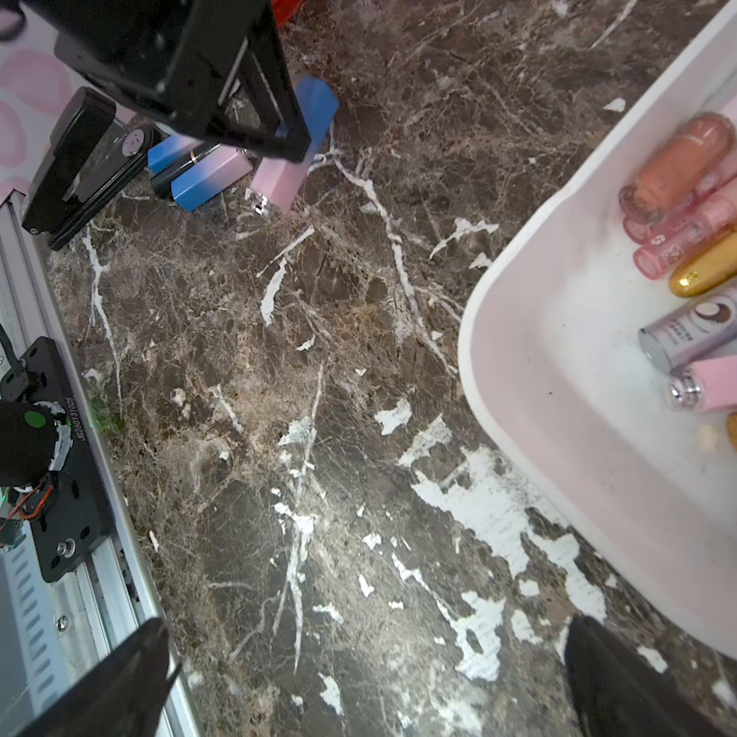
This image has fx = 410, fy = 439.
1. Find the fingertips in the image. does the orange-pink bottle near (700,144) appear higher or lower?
Higher.
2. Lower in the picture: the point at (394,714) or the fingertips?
The point at (394,714).
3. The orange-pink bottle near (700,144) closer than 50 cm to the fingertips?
Yes.
